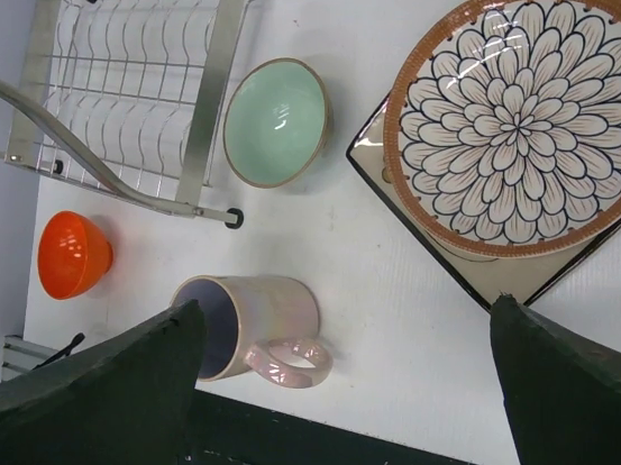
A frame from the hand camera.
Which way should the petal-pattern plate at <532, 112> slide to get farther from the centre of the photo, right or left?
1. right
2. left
1.
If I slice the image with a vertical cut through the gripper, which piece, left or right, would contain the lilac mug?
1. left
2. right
1.
